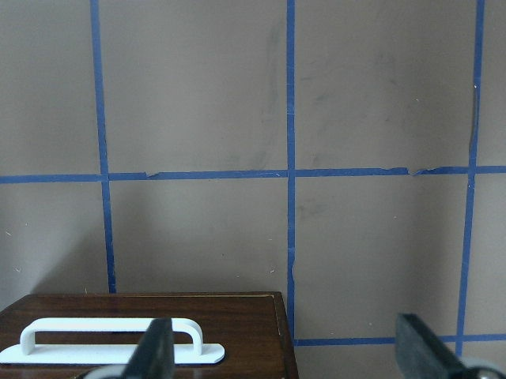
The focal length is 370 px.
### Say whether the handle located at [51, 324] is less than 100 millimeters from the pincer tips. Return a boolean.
false

